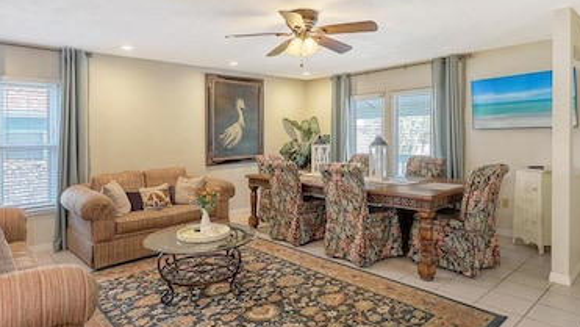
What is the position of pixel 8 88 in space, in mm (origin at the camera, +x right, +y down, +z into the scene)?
(-3189, -862, 4249)

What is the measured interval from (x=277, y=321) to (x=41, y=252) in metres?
3.18

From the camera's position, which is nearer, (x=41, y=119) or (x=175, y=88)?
(x=41, y=119)

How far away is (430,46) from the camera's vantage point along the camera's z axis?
4.52 m

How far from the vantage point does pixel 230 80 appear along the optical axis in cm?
604

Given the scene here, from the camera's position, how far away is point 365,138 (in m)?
6.45

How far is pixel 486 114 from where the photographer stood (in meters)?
4.89

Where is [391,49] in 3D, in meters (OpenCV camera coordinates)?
(1.25, -1.42, 4.64)

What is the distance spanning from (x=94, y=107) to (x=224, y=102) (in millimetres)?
1909

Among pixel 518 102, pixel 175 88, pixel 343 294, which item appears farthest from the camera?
pixel 175 88

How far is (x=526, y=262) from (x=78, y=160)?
200 inches

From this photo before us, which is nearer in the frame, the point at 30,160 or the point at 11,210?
the point at 11,210

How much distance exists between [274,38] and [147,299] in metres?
2.84

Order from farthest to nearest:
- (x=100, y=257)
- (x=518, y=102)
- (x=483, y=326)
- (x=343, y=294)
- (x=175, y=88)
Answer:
(x=175, y=88) > (x=518, y=102) > (x=100, y=257) > (x=343, y=294) > (x=483, y=326)

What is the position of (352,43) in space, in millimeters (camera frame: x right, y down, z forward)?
(716, -1400, 4320)

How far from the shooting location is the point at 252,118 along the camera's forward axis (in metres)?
6.40

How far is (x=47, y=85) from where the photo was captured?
177 inches

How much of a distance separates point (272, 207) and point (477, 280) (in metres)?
2.34

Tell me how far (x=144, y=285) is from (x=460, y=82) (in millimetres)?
4444

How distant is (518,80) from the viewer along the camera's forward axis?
4560 millimetres

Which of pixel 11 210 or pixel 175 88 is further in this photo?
pixel 175 88

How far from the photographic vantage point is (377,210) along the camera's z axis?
412cm

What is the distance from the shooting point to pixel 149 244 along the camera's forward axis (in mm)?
3120
